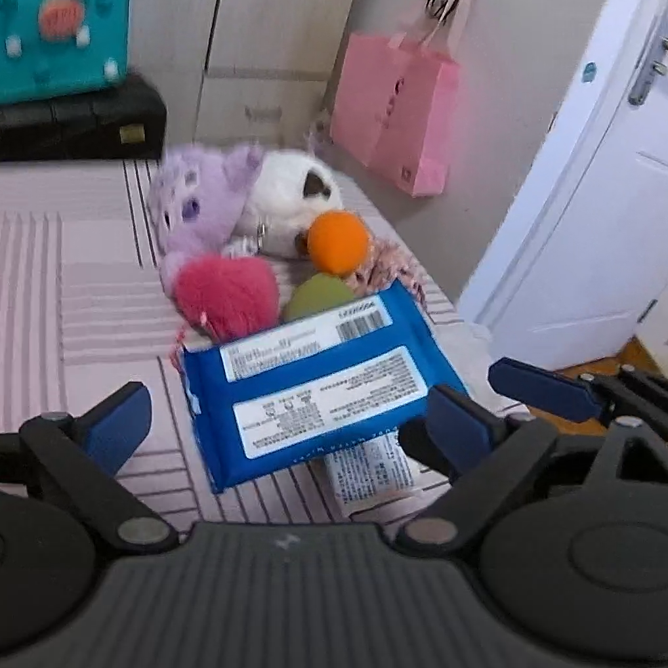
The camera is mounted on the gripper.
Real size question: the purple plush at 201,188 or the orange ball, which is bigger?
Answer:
the purple plush
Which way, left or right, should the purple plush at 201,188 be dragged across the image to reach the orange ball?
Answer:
right
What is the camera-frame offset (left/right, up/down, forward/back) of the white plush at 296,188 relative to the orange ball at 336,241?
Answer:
left: 2.4 cm, up: 3.6 cm and forward: 2.0 cm
